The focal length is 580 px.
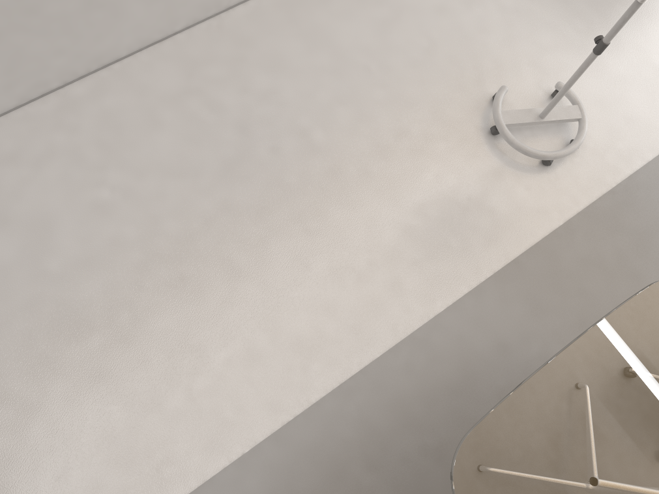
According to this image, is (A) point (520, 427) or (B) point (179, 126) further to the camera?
(B) point (179, 126)

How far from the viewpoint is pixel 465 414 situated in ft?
8.94

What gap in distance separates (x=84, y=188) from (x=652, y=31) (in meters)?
3.52

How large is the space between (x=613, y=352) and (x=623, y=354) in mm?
37

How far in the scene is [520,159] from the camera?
3.23 metres

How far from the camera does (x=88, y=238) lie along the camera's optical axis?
2.81 m

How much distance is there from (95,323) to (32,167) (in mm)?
878

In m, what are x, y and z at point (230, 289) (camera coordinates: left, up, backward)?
(0.48, -0.20, -2.80)

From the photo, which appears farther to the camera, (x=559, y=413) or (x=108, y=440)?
(x=108, y=440)

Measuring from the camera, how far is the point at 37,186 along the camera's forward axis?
9.39 ft

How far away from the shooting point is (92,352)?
104 inches

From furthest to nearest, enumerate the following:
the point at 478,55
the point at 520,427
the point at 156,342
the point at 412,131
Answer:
the point at 478,55, the point at 412,131, the point at 156,342, the point at 520,427

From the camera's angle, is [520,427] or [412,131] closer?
[520,427]

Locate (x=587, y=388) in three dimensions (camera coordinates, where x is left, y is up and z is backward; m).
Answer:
(-0.93, -0.51, -2.09)

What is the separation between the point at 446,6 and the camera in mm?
3533

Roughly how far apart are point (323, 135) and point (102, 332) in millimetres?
1501

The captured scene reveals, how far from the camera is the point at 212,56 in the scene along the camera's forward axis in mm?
3226

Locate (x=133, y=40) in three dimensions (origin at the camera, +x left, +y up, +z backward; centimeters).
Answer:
(105, 111, -310)

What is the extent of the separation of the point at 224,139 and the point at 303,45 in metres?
0.76

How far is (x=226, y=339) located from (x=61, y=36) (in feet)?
5.44

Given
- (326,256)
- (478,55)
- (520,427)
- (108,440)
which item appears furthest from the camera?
(478,55)

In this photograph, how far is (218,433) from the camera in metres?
2.58

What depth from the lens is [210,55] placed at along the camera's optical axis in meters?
3.23
